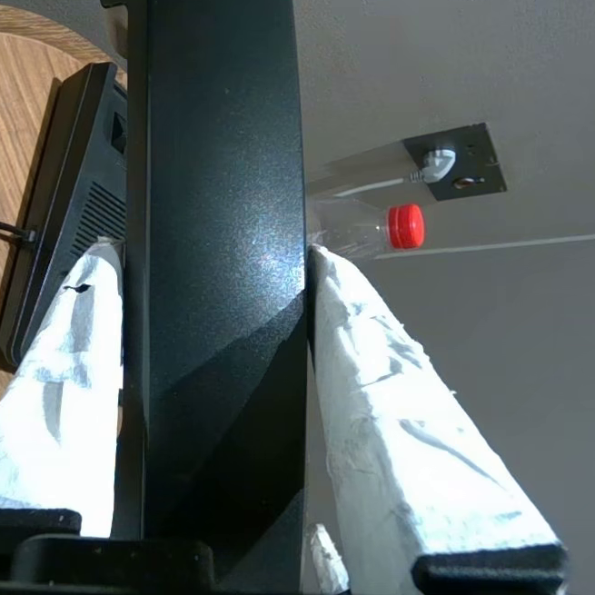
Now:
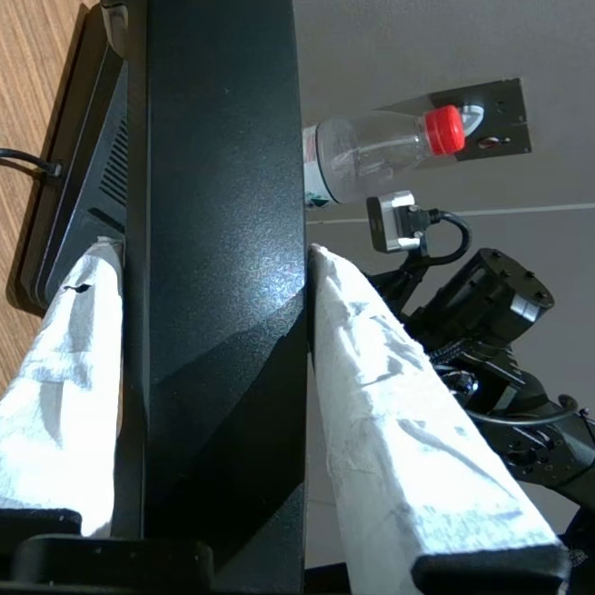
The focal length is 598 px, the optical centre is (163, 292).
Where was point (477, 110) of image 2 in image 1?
[449, 154]
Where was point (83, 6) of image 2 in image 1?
[55, 80]
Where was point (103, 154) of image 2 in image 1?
[73, 220]
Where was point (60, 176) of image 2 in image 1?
[34, 241]
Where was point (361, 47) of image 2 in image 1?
[330, 100]
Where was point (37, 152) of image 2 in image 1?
[13, 218]
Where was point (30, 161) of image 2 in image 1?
[5, 229]
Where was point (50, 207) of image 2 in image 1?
[25, 270]
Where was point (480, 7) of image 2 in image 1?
[439, 60]
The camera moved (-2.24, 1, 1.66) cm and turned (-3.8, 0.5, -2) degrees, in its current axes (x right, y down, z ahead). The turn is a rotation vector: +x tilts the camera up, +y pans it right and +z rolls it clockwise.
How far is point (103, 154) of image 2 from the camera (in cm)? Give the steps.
Match in image 1: (73, 220)
Lens distortion: small
With the camera's turn undone = (73, 220) rotated by (3.8, -0.5, 2) degrees = (70, 176)
Parallax in x = 70 - 103 = -33 px
Pixels from centre = 70 - 163 = -93 px
Depth = (focal length · move right - pixels from centre · move ahead) / parallax = (598 · (-2.24) - (-93) · 1.66) / (-33) = (-1339.52 - (-154.38)) / (-33) = -1185.14 / (-33) = 35.9 cm
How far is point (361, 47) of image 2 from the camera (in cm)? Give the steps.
Match in image 1: (330, 100)
Lens distortion: small
With the camera's turn undone = (330, 100) rotated by (3.8, -0.5, 2) degrees = (336, 62)
Parallax in x = 336 - 361 = -25 px
Pixels from centre = 336 - 163 = 173 px
Depth = (focal length · move right - pixels from centre · move ahead) / parallax = (598 · (-2.24) - 173 · 1.66) / (-25) = (-1339.52 - 287.18) / (-25) = -1626.7 / (-25) = 65.1 cm
